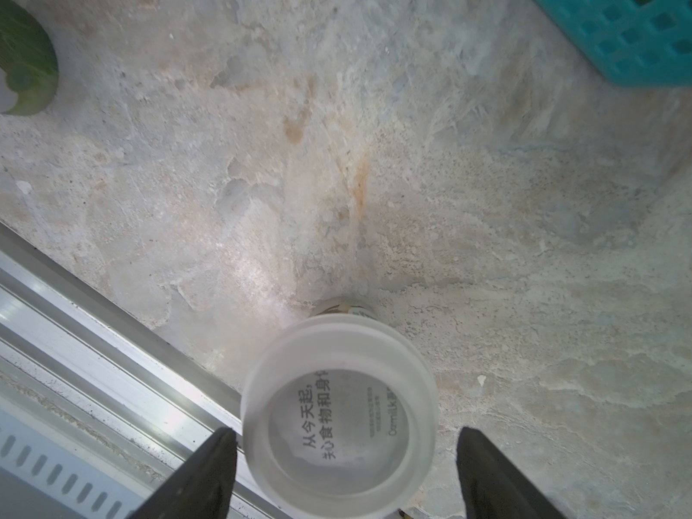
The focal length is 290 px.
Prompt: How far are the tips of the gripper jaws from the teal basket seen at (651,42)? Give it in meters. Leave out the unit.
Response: 0.168

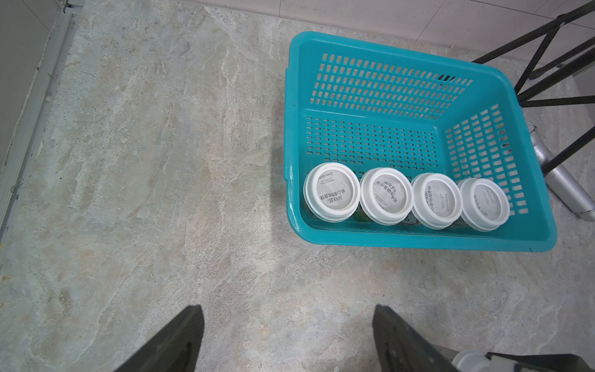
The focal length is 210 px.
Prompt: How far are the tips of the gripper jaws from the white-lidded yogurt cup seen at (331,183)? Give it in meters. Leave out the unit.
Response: 0.187

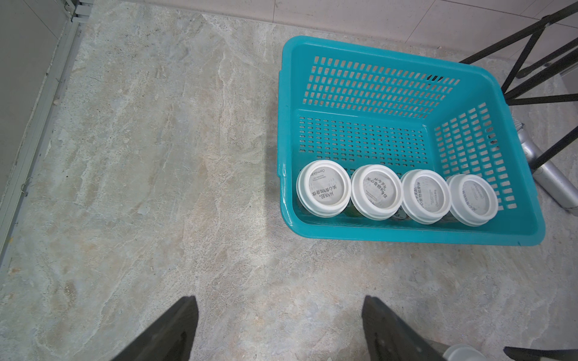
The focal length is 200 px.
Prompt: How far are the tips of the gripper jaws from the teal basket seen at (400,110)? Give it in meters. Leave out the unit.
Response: 0.403

